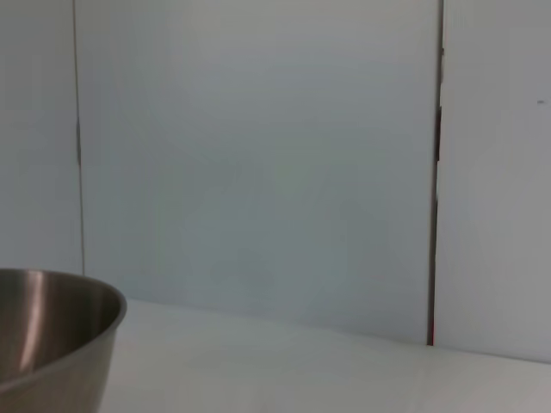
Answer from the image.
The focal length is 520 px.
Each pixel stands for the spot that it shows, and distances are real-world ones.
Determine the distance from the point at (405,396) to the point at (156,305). About 30.8 cm.
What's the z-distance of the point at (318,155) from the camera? Approximately 48.5 cm.
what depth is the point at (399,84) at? The point at (399,84) sits about 44.8 cm away.
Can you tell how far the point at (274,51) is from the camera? I'd say 49.0 cm.
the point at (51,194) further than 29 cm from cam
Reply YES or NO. YES
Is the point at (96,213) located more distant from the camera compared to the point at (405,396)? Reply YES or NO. YES
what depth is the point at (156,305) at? Close to 58.1 cm.
